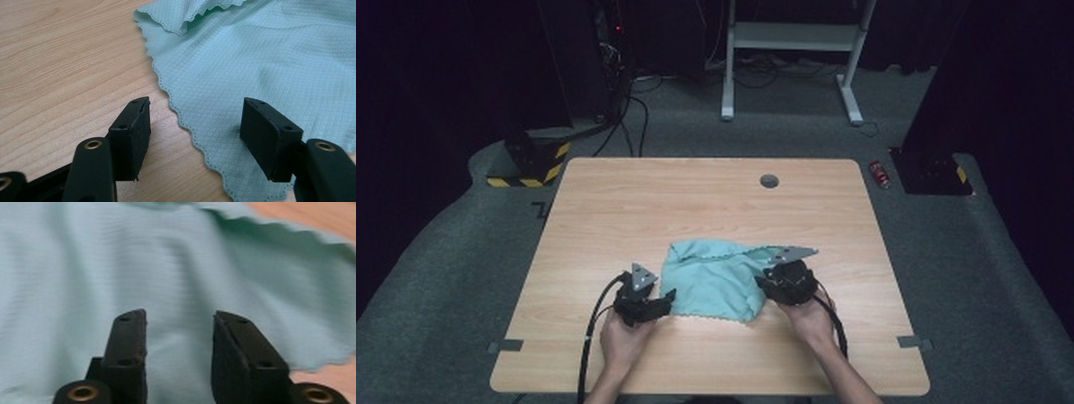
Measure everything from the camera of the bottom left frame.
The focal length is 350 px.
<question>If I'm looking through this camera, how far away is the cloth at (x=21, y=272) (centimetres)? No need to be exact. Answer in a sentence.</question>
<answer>Seen from the camera, the cloth at (x=21, y=272) lies at a depth of 17 centimetres.</answer>
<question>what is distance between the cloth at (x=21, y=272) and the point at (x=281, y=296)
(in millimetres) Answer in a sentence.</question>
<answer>Measured point to point, the cloth at (x=21, y=272) and the point at (x=281, y=296) are 127 millimetres apart.</answer>
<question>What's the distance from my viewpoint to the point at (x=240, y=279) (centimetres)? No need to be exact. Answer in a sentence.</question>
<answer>The distance from the camera to the point at (x=240, y=279) is 17 centimetres.</answer>
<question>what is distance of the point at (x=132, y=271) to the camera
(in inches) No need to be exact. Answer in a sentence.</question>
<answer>The point at (x=132, y=271) has a depth from the camera of 7 inches.</answer>
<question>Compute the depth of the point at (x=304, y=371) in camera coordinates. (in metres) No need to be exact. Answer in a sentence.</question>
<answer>The distance from the camera to the point at (x=304, y=371) is 0.15 metres.</answer>
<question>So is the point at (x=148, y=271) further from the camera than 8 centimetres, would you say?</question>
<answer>Yep</answer>
